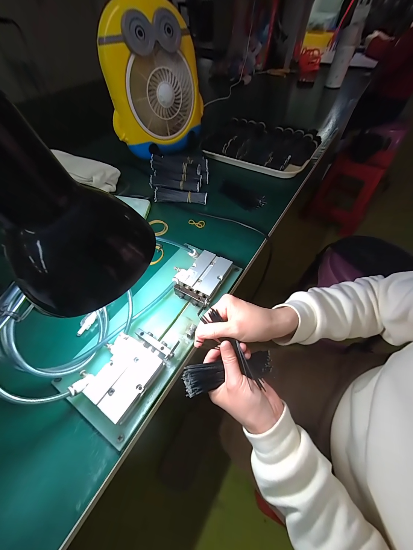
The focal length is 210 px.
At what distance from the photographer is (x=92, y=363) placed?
0.853ft

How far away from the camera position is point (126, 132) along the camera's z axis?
1.730 feet

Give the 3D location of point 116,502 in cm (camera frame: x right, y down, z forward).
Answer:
(-27.5, 69.2, 63.5)

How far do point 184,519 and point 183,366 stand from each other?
780mm

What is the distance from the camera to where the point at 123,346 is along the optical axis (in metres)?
0.261

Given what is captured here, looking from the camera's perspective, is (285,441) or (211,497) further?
(211,497)

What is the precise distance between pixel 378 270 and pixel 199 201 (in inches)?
22.95

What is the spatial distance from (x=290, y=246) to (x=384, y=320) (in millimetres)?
1531

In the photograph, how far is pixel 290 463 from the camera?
0.221 metres

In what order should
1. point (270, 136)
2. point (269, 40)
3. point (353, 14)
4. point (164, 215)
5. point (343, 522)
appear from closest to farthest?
point (343, 522) → point (164, 215) → point (270, 136) → point (269, 40) → point (353, 14)

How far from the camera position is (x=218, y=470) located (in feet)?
2.605

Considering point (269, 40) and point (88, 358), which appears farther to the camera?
point (269, 40)

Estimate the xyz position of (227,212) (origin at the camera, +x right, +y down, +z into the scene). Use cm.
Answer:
(4.6, -13.6, 45.6)

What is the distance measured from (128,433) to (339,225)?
6.203ft

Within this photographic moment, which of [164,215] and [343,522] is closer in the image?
[343,522]

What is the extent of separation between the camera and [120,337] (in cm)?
26.6

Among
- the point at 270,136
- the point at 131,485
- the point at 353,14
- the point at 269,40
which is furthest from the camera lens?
the point at 353,14

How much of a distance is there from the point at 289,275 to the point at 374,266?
1.139 meters

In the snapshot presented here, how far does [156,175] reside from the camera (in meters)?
0.492

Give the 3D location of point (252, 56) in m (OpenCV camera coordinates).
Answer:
(0.269, -1.265, 1.210)

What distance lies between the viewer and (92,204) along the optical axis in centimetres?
15.6

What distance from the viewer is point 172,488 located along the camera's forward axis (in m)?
0.710

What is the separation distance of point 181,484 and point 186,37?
1296mm
